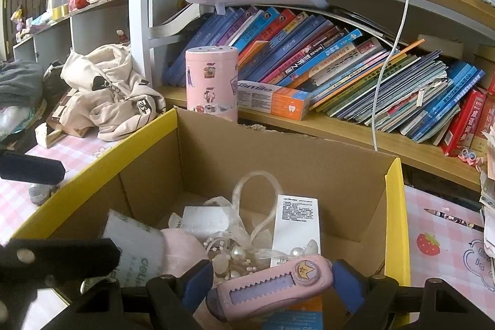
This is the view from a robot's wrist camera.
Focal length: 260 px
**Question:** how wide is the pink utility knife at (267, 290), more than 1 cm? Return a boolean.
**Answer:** true

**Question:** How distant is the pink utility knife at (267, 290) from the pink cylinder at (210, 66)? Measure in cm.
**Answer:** ~31.9 cm

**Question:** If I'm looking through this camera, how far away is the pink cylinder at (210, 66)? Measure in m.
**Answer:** ~0.326 m

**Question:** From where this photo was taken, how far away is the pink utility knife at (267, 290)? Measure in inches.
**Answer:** ~5.0 in

